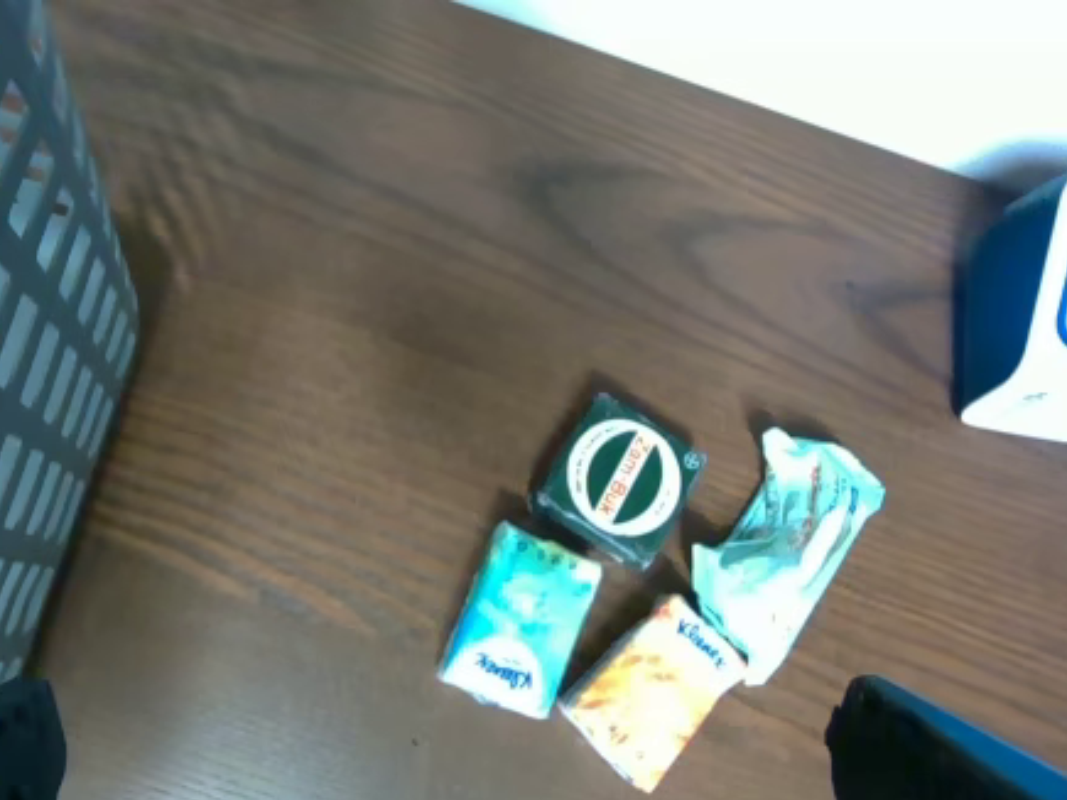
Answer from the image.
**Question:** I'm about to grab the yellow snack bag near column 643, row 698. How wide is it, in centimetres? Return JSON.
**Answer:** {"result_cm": 5.0}

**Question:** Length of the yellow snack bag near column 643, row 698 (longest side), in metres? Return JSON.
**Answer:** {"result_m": 0.075}

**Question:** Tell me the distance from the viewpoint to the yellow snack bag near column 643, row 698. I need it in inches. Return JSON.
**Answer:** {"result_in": 13.8}

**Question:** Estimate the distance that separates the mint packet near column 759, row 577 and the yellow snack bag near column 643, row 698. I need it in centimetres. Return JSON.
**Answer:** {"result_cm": 7.6}

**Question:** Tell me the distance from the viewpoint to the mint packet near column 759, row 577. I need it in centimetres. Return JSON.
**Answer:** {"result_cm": 36.2}

